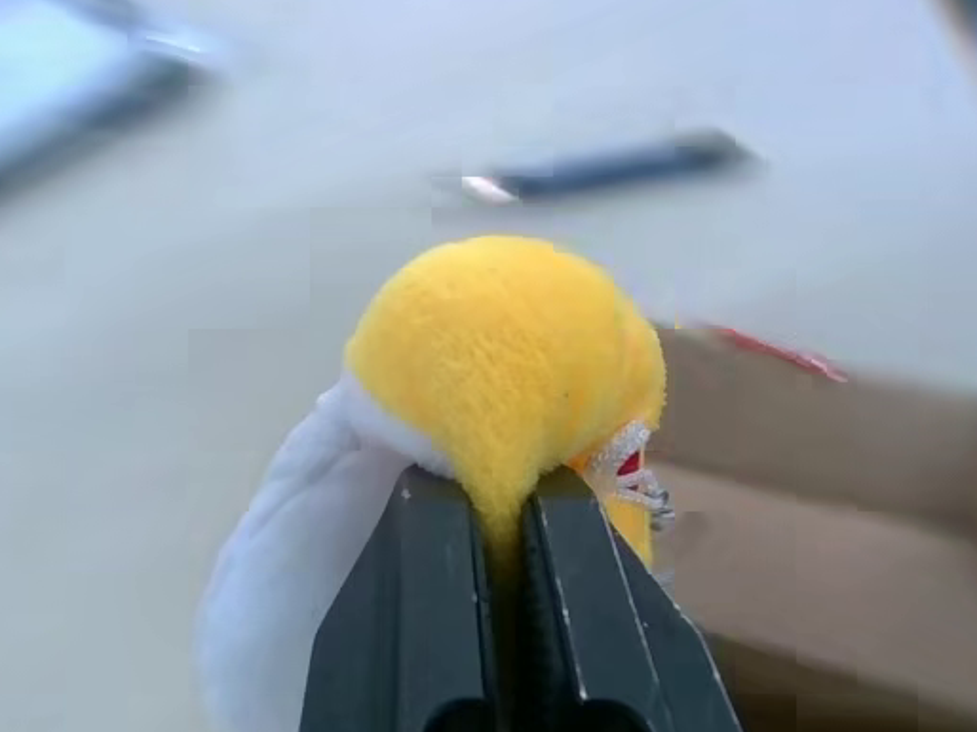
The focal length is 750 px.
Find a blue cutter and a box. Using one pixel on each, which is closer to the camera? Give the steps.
Blue cutter: at (605, 168), depth: about 36.6 cm
Box: at (852, 514), depth: about 24.0 cm
Comparison: 24.0 < 36.6
Closer: box
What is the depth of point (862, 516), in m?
0.239
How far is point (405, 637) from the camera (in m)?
0.062
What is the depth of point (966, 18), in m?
0.401
